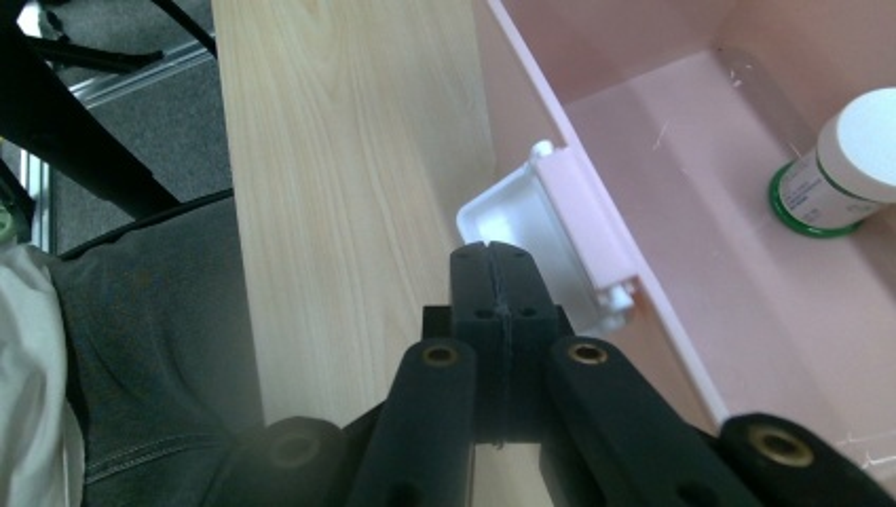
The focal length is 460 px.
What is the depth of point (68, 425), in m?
0.284
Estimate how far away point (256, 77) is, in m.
0.295
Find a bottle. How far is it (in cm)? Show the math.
Position in the image: (831, 186)
Opposite edges: (820, 136), (887, 203)
Size in the image = sqrt((887 - 820)^2 + (203 - 136)^2) = 95 px
True size ≈ 3.3 cm
Distance = focal length * true size / size in the image = 460 * 3.3 / 95 = 16.0 cm
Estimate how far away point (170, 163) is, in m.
1.093
